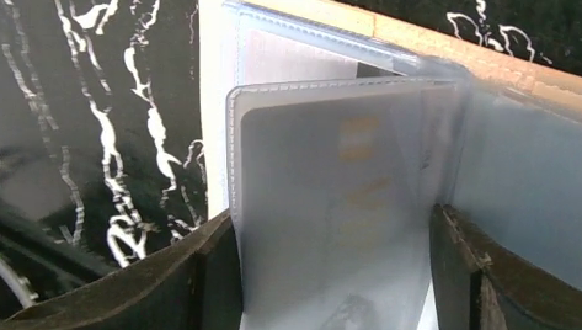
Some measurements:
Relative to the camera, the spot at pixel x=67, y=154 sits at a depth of 10.4 in.
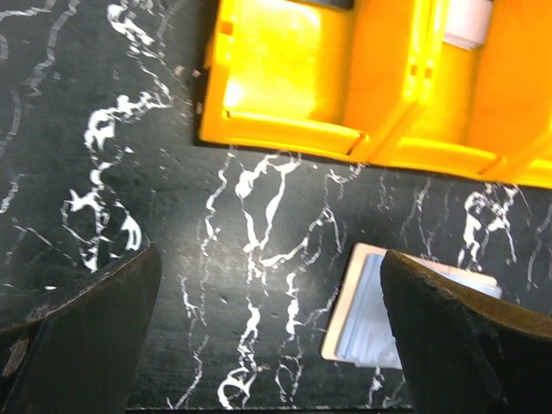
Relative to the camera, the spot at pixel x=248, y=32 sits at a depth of 10.4 in.
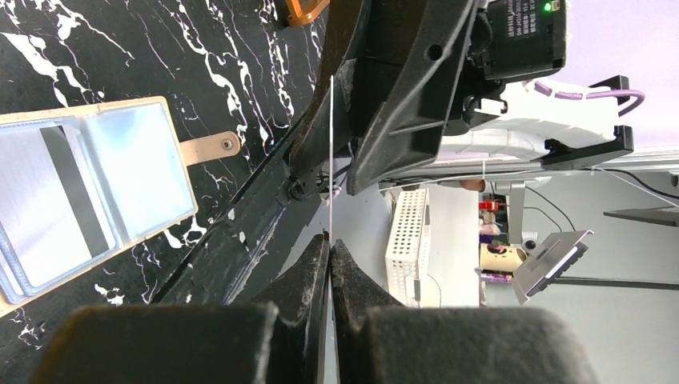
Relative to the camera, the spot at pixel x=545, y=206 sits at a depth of 33.9 in.
